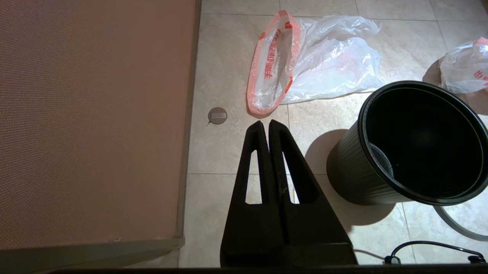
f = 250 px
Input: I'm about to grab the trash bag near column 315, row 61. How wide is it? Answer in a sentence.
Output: In reality, the trash bag near column 315, row 61 is 10.6 in wide.
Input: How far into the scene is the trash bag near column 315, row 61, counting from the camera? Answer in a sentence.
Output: The depth at the trash bag near column 315, row 61 is 33.0 in.
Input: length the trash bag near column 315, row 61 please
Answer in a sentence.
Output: In real life, the trash bag near column 315, row 61 is about 16.6 in long.
